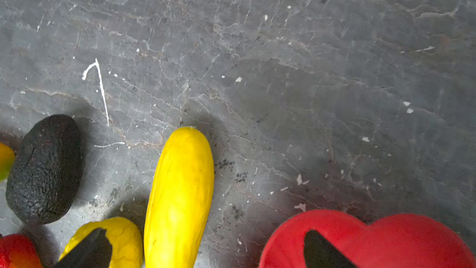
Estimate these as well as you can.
- Tell me how far into the scene the dark oval fruit @ (47,167) sits, measured from the camera. Answer in inches.
- The z-distance from the camera to the dark oval fruit @ (47,167) is 7.3 inches.
- Work out how far left or right the dark oval fruit @ (47,167) is from the claw. Answer in inches.
- For the fingers to line up with the dark oval fruit @ (47,167), the hand should shift 5.5 inches to the left.
